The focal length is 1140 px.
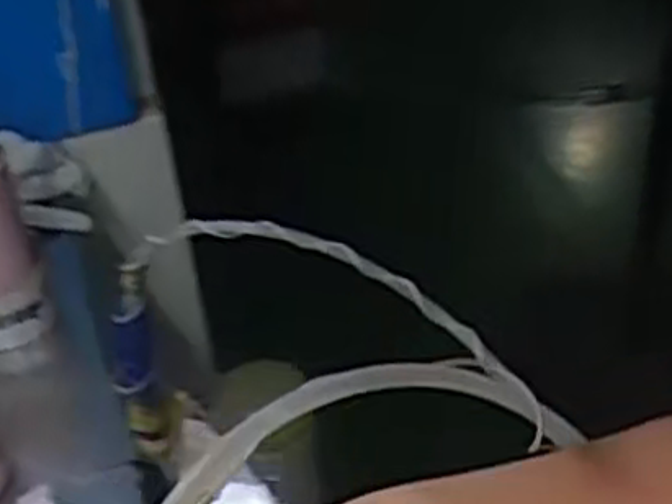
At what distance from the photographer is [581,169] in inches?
104.04

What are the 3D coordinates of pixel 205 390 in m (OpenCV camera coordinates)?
(-0.160, 0.169, 1.388)

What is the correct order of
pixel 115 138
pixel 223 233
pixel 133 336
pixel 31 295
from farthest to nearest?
pixel 115 138 → pixel 31 295 → pixel 133 336 → pixel 223 233

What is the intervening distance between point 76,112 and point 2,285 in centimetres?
28.0

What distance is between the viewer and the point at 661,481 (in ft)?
1.145

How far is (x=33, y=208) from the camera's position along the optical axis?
1044 millimetres

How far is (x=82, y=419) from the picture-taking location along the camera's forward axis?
936 mm

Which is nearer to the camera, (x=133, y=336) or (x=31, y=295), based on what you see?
(x=133, y=336)

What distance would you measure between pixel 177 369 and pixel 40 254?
402 millimetres

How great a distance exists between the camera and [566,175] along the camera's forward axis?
8.478ft

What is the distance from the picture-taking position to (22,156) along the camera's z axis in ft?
3.410

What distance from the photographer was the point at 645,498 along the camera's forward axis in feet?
1.126

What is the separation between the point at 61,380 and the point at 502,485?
667mm

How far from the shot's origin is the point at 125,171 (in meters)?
1.173

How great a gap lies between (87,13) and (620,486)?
0.837m

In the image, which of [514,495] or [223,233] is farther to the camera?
[223,233]

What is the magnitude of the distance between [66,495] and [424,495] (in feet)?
1.723

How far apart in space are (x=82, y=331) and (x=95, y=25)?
0.301m

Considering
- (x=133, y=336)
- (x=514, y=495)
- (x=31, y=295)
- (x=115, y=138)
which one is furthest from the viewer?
(x=115, y=138)

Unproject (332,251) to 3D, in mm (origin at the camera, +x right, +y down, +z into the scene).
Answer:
(-2, 0, 643)

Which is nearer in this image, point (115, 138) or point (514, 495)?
point (514, 495)

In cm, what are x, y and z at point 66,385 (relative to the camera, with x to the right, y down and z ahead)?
(-22.4, 11.1, 94.4)

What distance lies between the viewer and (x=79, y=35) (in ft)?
3.515
